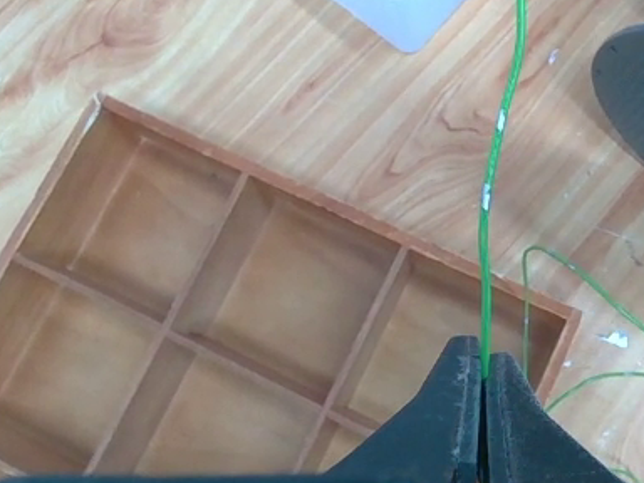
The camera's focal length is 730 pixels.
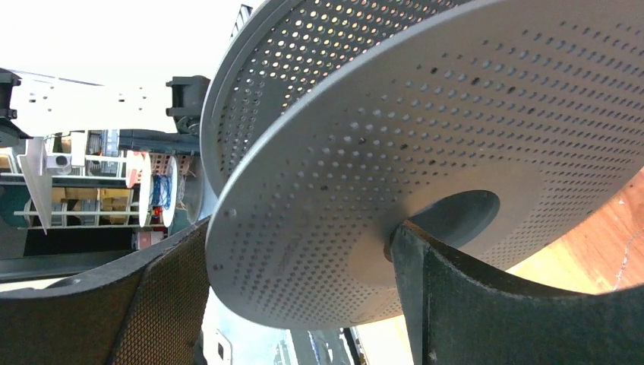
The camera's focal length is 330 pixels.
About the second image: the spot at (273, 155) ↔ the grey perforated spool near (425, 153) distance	47 mm.
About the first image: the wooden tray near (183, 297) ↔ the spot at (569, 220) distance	196 mm.
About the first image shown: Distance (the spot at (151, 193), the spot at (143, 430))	125 mm.
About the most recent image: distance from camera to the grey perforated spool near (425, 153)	100 mm.
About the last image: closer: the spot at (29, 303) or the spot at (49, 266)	The spot at (29, 303).
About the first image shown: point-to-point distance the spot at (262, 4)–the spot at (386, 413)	241 mm.
